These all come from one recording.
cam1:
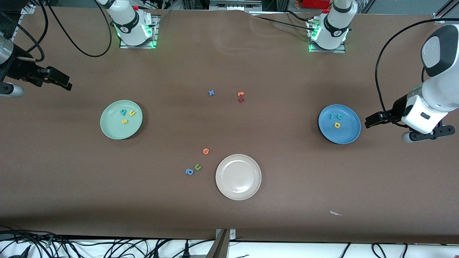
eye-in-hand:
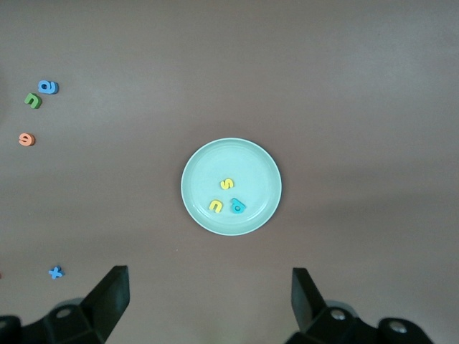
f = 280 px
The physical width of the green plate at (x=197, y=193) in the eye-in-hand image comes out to eight inches.
